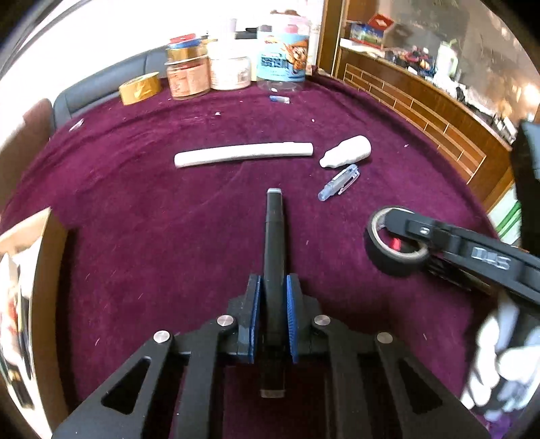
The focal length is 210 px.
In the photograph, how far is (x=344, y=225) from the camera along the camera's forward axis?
6.41 inches

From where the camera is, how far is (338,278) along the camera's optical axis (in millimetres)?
136

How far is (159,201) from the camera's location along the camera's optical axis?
167mm

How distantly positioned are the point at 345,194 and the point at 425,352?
0.156 metres

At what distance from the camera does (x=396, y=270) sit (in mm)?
129

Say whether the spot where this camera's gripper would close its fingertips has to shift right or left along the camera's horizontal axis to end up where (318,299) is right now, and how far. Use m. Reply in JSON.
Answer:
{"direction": "right", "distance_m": 0.032}

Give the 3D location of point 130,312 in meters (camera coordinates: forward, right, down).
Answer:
(0.110, -0.096, 0.058)

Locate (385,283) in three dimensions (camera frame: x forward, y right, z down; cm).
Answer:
(13.4, 8.6, 4.2)

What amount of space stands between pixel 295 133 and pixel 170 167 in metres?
0.154

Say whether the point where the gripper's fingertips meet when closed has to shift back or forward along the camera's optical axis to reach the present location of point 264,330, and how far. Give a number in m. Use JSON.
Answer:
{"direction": "back", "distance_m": 0.030}

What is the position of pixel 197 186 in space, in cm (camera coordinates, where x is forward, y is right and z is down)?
(17.9, -6.7, -3.8)

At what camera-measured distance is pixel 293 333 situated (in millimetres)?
77

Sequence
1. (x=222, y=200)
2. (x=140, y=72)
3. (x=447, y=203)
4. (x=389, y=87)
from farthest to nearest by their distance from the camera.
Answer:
(x=140, y=72) > (x=389, y=87) > (x=447, y=203) > (x=222, y=200)

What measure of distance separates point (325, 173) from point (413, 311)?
0.152 meters

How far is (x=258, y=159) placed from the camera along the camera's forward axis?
0.670 ft

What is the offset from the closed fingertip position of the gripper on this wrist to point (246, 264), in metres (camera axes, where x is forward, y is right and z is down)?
(0.009, -0.016, -0.010)

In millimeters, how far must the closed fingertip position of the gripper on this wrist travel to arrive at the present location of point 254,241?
33

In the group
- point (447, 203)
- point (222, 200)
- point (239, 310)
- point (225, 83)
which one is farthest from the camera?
point (225, 83)

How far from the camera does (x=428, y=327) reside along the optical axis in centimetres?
11.2

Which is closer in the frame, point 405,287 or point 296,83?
point 405,287

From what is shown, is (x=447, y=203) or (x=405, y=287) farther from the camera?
(x=447, y=203)

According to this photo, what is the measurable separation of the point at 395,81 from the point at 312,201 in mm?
964

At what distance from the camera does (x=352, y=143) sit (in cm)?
19.7

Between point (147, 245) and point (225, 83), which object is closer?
point (147, 245)

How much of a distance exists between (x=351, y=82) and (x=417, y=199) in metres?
1.155

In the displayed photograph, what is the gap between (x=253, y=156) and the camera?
0.646 ft

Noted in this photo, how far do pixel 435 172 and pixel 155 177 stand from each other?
36.9 cm
